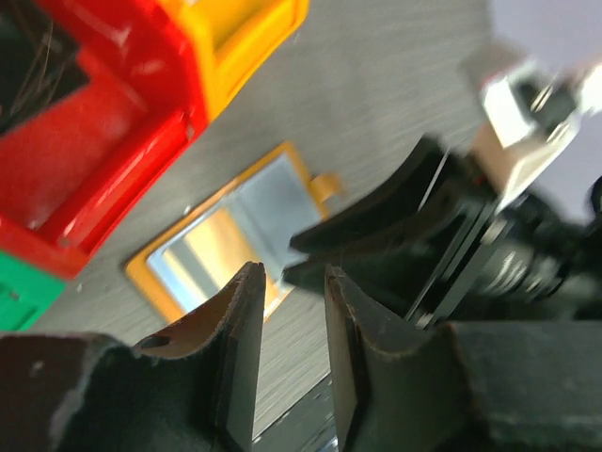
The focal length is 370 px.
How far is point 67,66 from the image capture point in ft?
0.67

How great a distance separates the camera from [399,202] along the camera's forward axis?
0.23m

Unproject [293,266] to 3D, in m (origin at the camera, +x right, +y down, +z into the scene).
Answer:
(-0.005, 0.025, 0.236)

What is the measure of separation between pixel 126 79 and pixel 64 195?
0.247 feet

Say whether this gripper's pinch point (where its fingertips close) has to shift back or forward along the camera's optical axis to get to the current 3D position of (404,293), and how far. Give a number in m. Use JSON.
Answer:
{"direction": "forward", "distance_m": 0.068}

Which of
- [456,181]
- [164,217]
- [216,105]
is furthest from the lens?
[164,217]

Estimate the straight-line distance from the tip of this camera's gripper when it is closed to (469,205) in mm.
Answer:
91

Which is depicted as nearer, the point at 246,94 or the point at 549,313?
the point at 549,313

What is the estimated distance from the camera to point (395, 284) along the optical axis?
0.22 m

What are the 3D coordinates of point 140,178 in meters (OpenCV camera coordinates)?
(-0.086, -0.026, 0.195)

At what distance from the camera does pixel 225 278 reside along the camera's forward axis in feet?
0.88

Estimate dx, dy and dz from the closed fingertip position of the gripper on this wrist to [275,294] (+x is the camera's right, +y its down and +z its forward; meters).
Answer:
(-0.018, 0.034, 0.145)

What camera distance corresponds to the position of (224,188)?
271mm

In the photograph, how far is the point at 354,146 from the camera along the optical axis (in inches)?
13.94

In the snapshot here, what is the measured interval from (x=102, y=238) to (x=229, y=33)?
172 mm

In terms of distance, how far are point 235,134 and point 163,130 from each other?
0.08 meters

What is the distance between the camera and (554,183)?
23.29 inches

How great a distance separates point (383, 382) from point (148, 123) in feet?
0.70

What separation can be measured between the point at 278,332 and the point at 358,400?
0.25 metres

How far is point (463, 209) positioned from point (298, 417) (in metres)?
0.24

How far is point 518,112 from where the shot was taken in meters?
0.17

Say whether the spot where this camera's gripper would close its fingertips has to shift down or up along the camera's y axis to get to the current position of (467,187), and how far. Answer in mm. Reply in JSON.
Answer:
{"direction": "up", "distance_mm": 38}

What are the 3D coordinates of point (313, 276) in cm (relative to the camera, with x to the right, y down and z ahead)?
(0.7, 3.0, 23.1)

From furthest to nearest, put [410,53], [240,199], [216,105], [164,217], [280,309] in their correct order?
[410,53] → [280,309] → [240,199] → [164,217] → [216,105]

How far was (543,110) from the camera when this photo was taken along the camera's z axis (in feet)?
0.53

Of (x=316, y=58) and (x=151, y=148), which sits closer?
(x=151, y=148)

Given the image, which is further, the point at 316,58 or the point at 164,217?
the point at 316,58
